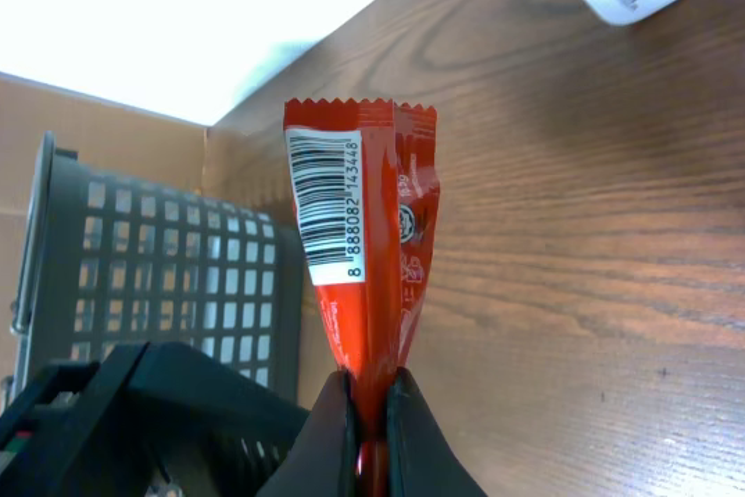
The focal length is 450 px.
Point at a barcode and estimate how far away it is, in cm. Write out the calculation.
Pixel: (322, 150)
Edges: (323, 133), (332, 284)
Apparent span = √((332 − 323)² + (284 − 133)²) = 151 px
Actual span ≈ 3.0 cm
Depth = focal length × actual span ÷ apparent span = 450 × 3.0 ÷ 151 = 8.9 cm
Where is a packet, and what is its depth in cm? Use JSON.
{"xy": [360, 142], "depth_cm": 9.1}
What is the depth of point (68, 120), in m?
0.766
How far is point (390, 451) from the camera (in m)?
0.068
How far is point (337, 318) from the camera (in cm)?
8.7
